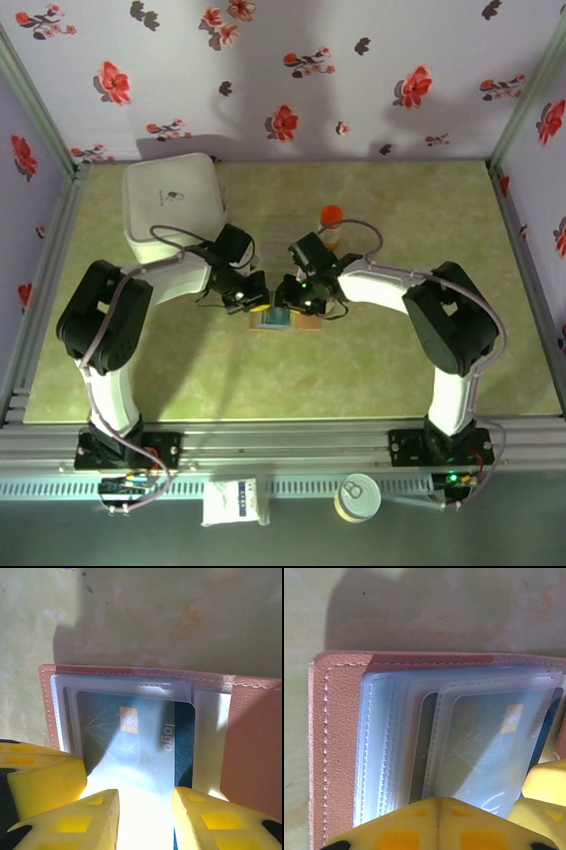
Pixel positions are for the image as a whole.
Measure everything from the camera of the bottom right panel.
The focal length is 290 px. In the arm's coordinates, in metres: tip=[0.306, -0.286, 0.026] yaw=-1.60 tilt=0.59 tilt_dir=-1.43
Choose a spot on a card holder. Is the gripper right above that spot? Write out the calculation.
Card holder: at (337, 749)
Going straight down, the gripper lands at: (435, 790)
Gap right in the picture: about -0.028 m
Gap up in the picture: about 0.022 m
Picture right, in the arm's axes = (cos(yaw), sin(yaw)) = (cos(-1.60), sin(-1.60)) = (-0.029, -1.000)
Picture up, in the arm's axes = (-sin(yaw), cos(yaw)) = (1.000, -0.029)
Move = gap right * picture right + gap up * picture up = -0.028 * (-0.029, -1.000) + 0.022 * (1.000, -0.029) = (0.023, 0.027) m
Target = tip + move = (0.306, -0.286) + (0.023, 0.027) = (0.329, -0.259) m
Length of the move = sqrt(0.023^2 + 0.027^2) = 0.035 m
Lined up (within 0.02 m)? 0.035 >= 0.02, so no
